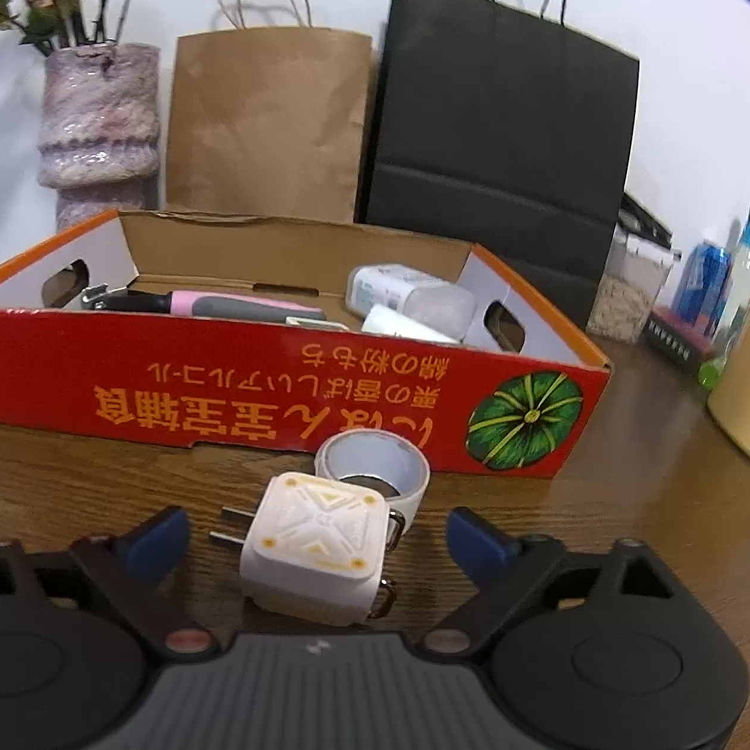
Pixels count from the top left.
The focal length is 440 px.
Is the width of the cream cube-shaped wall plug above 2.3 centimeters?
yes
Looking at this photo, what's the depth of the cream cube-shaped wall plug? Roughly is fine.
13 centimeters
